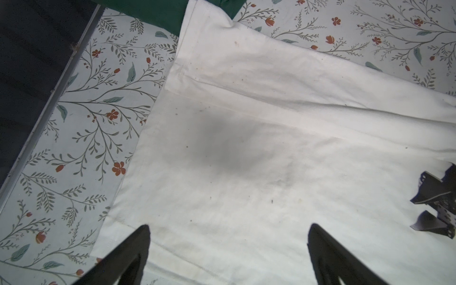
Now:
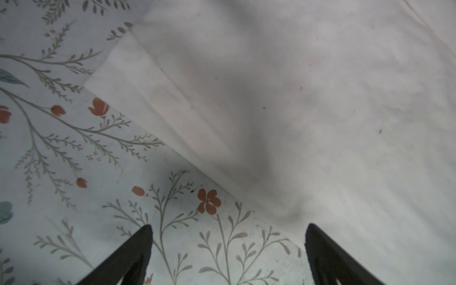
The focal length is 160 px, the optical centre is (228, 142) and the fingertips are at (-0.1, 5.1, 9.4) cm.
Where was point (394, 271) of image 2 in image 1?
out of view
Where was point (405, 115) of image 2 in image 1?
[285, 182]
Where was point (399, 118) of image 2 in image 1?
[282, 187]
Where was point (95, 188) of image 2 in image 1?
out of view
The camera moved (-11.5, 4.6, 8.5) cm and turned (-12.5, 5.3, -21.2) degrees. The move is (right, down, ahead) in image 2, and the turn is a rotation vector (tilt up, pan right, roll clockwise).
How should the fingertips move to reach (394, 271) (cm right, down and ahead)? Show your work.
In image 1: out of view, so can't triangulate
Depth by eye ~ 14.6 cm
Right of the camera ~ 15.2 cm
Down from the camera ~ 11.1 cm
Offset = (right, down, depth) - fingertips = (15.2, 11.1, 14.6) - (-0.1, 5.1, 9.4) = (15.3, 6.0, 5.2) cm
Between the fingers? no
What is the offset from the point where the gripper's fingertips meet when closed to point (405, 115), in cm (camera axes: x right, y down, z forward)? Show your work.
In image 1: (285, 182)
Lens distortion: small
With the camera's turn undone = (285, 182) rotated by (12.5, -5.3, 21.2) degrees = (256, 160)
Parallax in x = 256 - 405 = -149 px
Pixels from centre = 256 - 228 = 28 px
Depth = (focal length * move right - pixels from centre * move ahead) / parallax = (160 * (-11.5) - 28 * 8.5) / (-149) = (-1840 - 238) / (-149) = -2078 / (-149) = 13.9 cm
Right of the camera = (x - centre x) * depth / focal length = (405 - 228) * 13.9 / 160 = 15.4 cm
Down from the camera = (y - centre y) * depth / focal length = (115 - 142) * 13.9 / 160 = -2.3 cm
Offset = (right, down, depth) - fingertips = (15.4, -2.3, 13.9) - (-0.1, 5.1, 9.4) = (15.5, -7.4, 4.5) cm
Between the fingers? no
